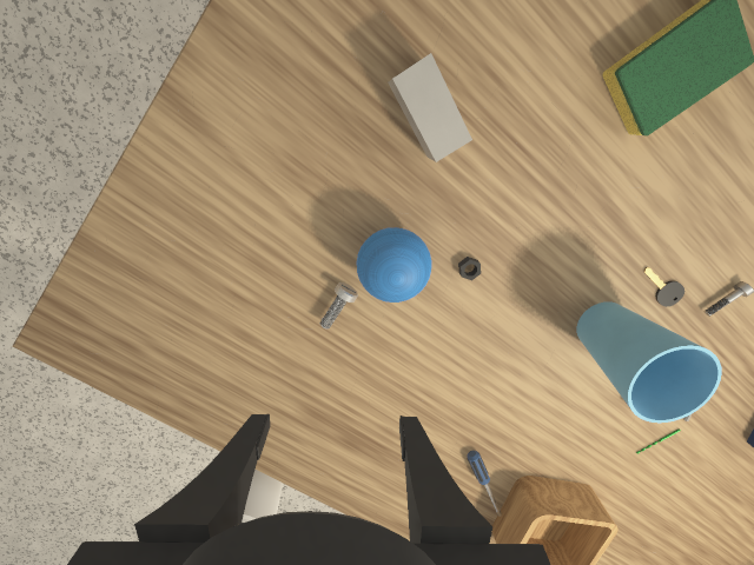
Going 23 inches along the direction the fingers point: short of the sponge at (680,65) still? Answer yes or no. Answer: no
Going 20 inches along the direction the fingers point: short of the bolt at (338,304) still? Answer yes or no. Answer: no
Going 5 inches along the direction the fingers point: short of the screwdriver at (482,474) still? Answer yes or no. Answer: yes
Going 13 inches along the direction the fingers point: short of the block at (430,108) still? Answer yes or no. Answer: no
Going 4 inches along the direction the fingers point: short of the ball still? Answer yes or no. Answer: yes
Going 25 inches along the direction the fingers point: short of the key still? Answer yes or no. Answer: no
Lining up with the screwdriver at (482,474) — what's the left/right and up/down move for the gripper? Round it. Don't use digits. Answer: six inches to the right; twelve inches down
